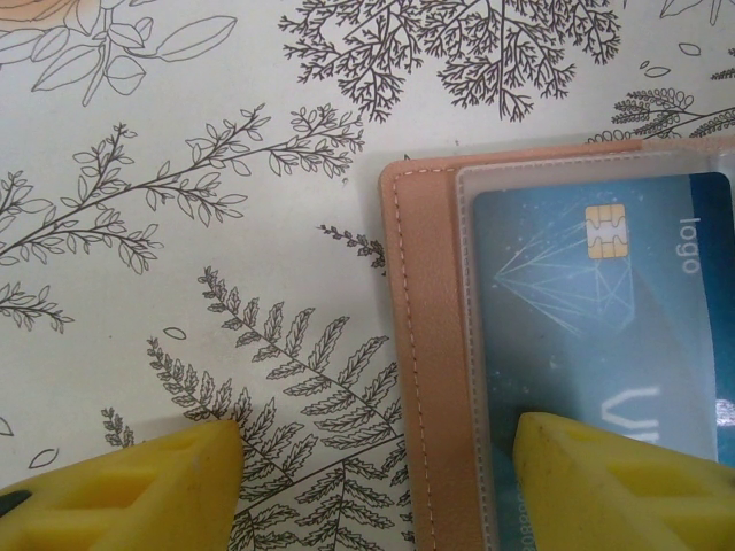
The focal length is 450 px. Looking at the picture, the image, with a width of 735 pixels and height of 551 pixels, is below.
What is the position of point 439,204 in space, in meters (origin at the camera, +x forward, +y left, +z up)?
(0.093, -0.014, 0.015)

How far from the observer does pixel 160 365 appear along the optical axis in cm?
10.0

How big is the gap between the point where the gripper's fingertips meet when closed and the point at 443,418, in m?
0.01

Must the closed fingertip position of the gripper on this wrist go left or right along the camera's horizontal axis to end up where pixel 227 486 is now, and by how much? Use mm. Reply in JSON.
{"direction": "left", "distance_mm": 30}

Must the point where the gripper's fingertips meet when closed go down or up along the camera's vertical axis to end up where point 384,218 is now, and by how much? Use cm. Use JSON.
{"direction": "up", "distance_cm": 4.7}

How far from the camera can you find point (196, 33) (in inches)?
4.20

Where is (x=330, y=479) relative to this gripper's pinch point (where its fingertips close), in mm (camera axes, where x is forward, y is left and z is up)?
(4, 11, -10)

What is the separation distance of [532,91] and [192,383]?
0.10 metres

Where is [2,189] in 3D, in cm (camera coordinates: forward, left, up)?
(10.2, 8.5, 2.0)

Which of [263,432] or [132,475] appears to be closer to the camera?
[132,475]

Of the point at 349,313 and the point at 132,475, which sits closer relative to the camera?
the point at 132,475

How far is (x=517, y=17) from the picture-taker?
109mm

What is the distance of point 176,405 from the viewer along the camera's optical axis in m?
0.10

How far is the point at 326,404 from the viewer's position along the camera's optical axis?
3.92 inches

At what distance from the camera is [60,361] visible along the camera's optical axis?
0.326ft

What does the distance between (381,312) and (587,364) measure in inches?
1.75

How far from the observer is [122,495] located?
0.07 meters

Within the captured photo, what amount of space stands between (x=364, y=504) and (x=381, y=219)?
64mm

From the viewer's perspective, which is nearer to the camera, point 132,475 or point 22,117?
point 132,475

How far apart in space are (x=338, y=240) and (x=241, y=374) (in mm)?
37

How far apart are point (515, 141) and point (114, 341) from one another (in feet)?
0.34

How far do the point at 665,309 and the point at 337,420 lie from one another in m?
0.07

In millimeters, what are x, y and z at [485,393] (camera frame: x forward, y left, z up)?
(93, -24, -24)

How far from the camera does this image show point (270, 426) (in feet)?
0.33

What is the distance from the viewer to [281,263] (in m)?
0.10
